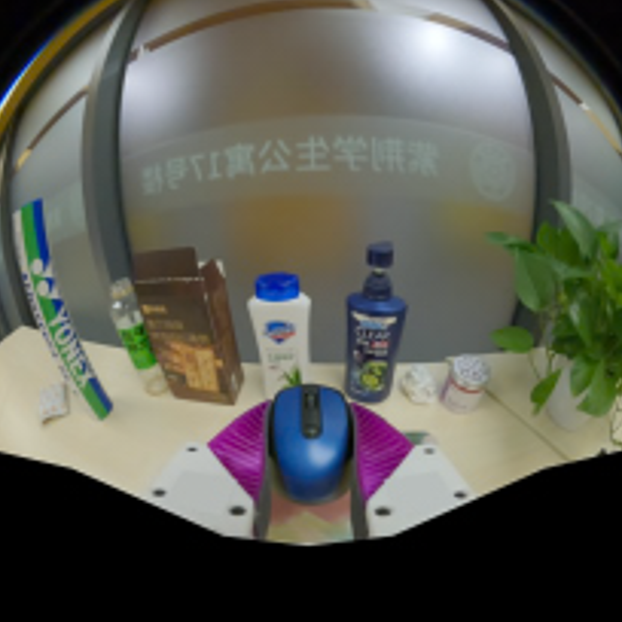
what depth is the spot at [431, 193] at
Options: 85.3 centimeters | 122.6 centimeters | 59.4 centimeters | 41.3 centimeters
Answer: 41.3 centimeters
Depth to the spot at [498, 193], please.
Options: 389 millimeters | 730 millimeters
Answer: 389 millimeters
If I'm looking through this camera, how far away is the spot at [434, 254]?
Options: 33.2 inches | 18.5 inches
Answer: 18.5 inches
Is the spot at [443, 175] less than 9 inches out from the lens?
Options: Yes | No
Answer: No
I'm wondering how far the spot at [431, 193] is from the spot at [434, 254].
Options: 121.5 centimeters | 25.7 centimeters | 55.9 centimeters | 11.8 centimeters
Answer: 11.8 centimeters
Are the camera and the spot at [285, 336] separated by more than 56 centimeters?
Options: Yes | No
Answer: No
